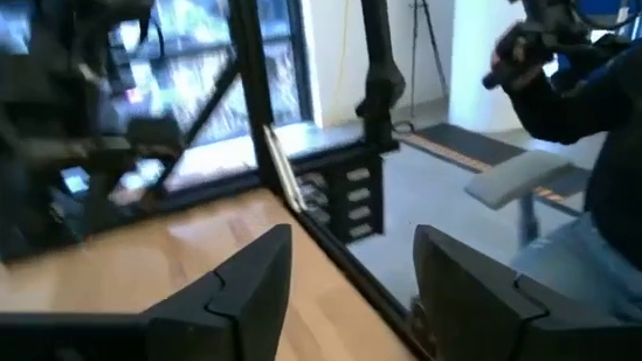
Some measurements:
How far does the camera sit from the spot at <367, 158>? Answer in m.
I'd estimate 0.775 m.
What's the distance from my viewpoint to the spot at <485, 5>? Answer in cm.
Depth: 247.8 cm.
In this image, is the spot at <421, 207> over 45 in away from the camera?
Yes
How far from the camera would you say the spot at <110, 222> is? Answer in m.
Close to 0.609 m.
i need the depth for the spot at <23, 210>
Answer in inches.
Estimated at 11.5 in.
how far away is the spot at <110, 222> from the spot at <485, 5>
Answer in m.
It's about 2.654 m.
